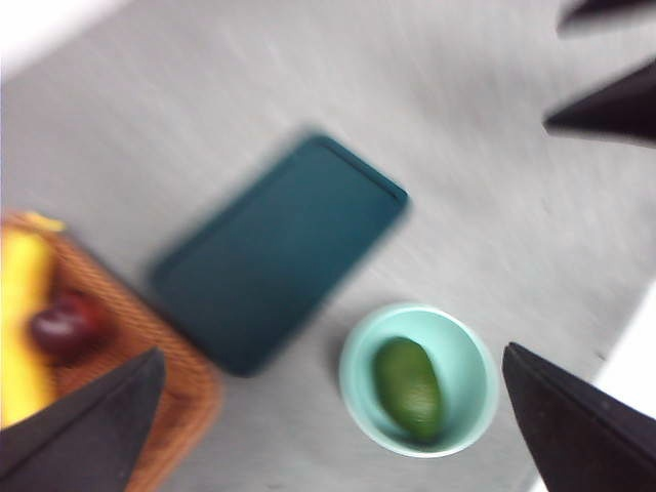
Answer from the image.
Input: How far apart are the jaw tips and the teal bowl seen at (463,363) (centimeters)?
Output: 30.9 centimeters
Input: Left or right: which way must the jaws travel to line up with the avocado?
Output: right
Input: Before grasping the basket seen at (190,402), what lateral and vertical alignment move is needed (centimeters)?
Output: 12.9 centimeters left, 20.2 centimeters down
Input: image from the wrist: is it up or down to get on the avocado
Output: down
